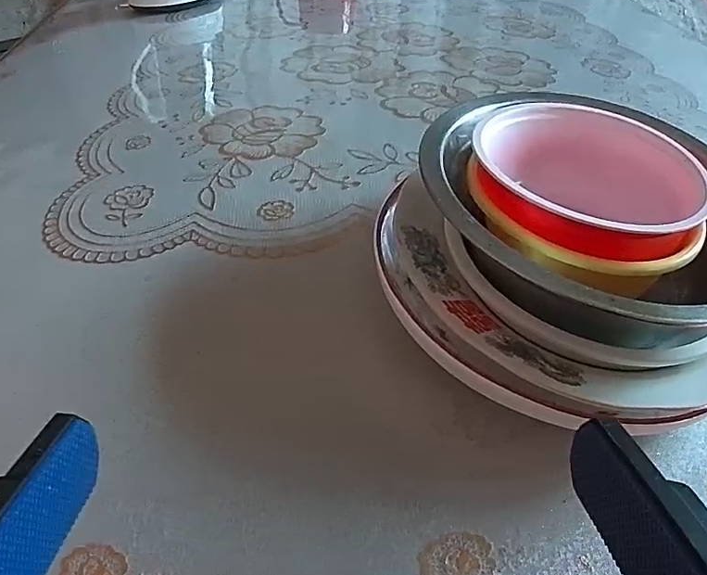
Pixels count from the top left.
From where the picture was taken, the red bowl at (x=593, y=181) is about 0.26 m away.
The z-distance from the camera to point (x=260, y=289) is 0.28 m.
The plates at (x=523, y=344) lies at roughly 0.21 m from the camera.
The estimated depth of the table at (x=244, y=344) from the camera is 0.25 m.
Point (x=85, y=207) lies at roughly 0.33 m from the camera.
Of the two, point (x=487, y=21) and point (x=579, y=2), the farther is point (x=579, y=2).
Between point (x=481, y=29) and point (x=235, y=497), the one that comes first in depth is point (x=235, y=497).
